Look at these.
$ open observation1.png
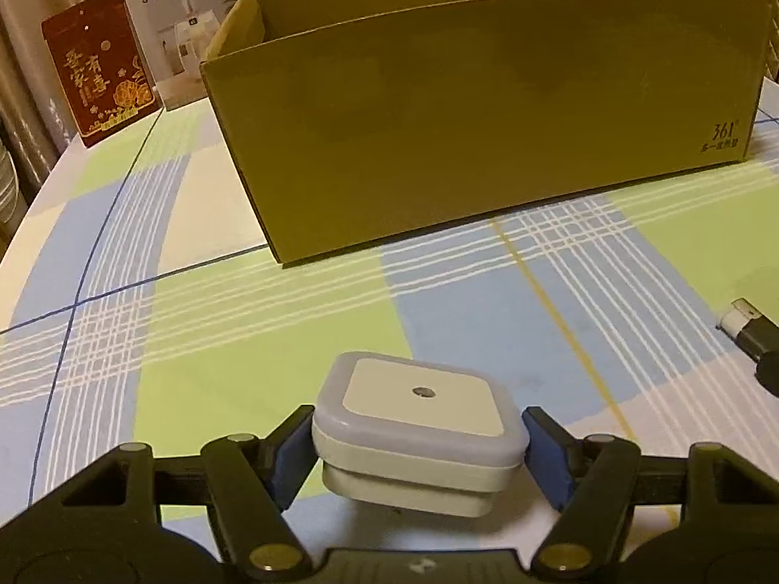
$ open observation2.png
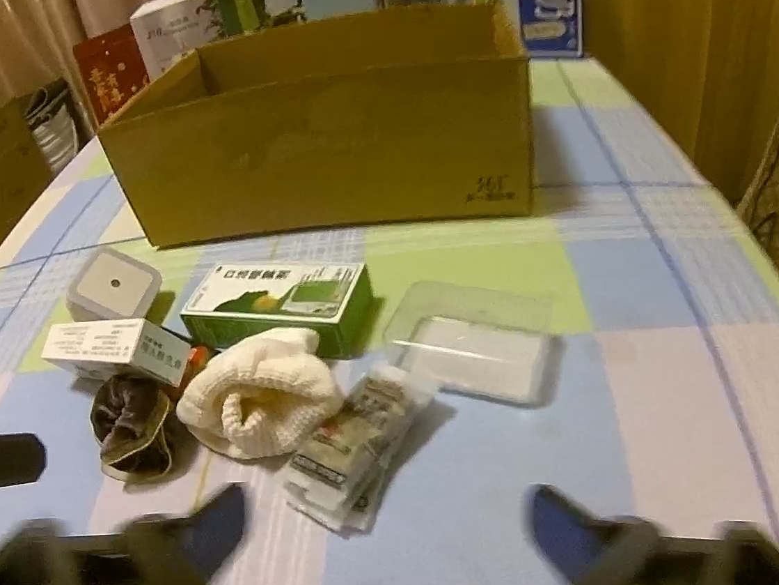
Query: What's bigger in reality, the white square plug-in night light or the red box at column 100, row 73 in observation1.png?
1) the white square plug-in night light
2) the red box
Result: 2) the red box
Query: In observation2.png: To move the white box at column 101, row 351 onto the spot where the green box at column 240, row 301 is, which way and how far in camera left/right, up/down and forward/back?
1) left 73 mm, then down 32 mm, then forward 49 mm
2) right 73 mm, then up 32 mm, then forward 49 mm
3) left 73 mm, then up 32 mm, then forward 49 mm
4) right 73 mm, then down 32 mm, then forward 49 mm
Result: 2) right 73 mm, then up 32 mm, then forward 49 mm
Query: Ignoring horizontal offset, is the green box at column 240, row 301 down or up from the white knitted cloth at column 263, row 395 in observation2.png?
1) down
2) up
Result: 2) up
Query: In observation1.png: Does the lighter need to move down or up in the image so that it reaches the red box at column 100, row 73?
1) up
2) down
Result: 1) up
